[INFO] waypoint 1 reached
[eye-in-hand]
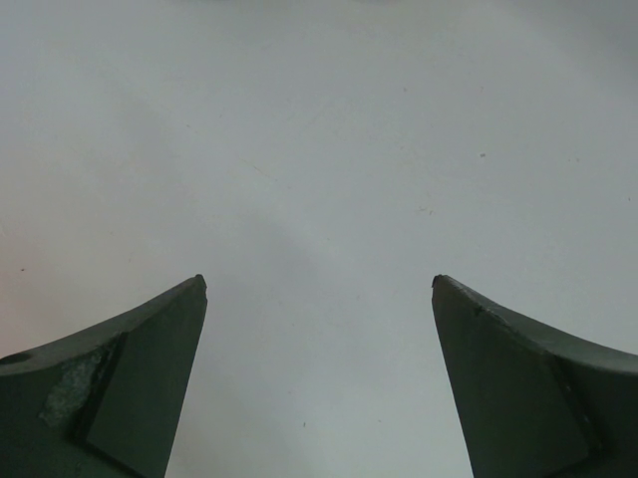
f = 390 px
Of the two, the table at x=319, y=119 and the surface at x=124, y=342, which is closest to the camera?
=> the surface at x=124, y=342
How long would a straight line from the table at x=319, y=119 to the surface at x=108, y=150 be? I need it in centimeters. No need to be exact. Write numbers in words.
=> eighteen centimetres
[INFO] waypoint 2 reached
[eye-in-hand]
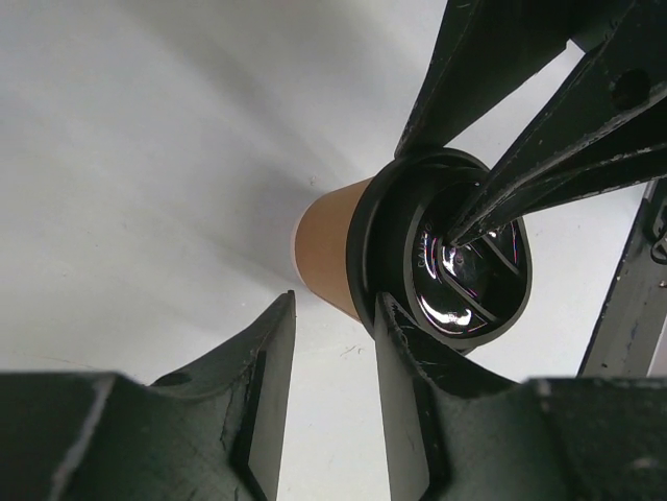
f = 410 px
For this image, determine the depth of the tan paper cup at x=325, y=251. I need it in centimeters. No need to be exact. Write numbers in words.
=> nineteen centimetres
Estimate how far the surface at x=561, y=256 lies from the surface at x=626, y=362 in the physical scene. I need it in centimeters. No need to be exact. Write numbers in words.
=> seventeen centimetres
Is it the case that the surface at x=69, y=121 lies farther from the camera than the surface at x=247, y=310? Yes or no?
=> no
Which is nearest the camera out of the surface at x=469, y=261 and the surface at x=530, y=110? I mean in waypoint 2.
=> the surface at x=469, y=261
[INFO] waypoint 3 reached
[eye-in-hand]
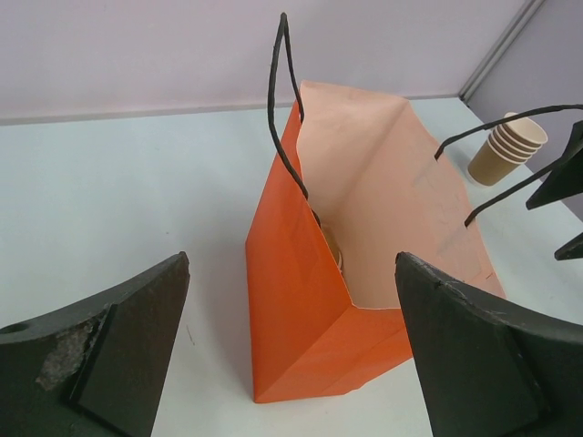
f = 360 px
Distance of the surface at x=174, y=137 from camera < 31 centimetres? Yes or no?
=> no
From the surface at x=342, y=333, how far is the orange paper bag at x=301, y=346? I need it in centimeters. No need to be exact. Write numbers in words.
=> four centimetres
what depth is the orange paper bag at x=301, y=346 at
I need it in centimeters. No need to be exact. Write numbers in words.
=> twenty-six centimetres
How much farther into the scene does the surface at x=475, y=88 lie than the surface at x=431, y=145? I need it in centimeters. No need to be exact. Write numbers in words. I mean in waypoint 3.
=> sixty-nine centimetres
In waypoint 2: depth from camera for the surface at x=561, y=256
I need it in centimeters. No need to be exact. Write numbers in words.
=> thirty-seven centimetres
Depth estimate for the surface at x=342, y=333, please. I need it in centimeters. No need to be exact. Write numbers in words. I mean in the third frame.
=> twenty-three centimetres
